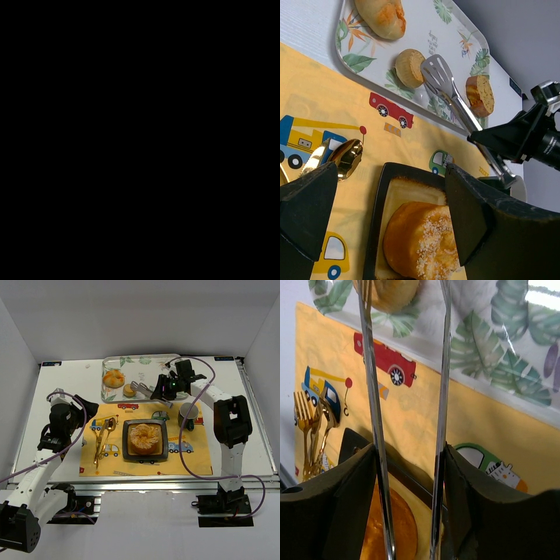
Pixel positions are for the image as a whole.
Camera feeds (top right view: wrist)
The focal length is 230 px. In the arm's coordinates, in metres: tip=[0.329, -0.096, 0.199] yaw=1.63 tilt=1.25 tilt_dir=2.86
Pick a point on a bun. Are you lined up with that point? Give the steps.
Bun: pixel (420, 245)
Spot straight below the gripper: (290, 179)
Error right in the picture ≈ 0.140 m
Error up in the picture ≈ -0.081 m
Picture right, in the arm's axes = (cos(yaw), sin(yaw)) = (cos(1.63), sin(1.63)) = (-0.059, 0.998)
Picture up, in the arm's axes = (-sin(yaw), cos(yaw)) = (-0.998, -0.059)
Move = error right × picture right + error up × picture up = 0.140 × (-0.059, 0.998) + (-0.081) × (-0.998, -0.059) = (0.073, 0.144) m
New position = tip + move = (0.329, -0.096) + (0.073, 0.144) = (0.402, 0.048) m
Distance to move = √(0.073² + 0.144²) = 0.161 m
Lined up (within 0.02 m)? 0.161 ≥ 0.02, so no
